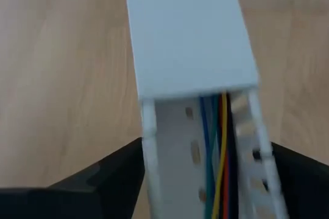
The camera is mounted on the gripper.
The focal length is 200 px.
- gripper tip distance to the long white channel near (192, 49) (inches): 2
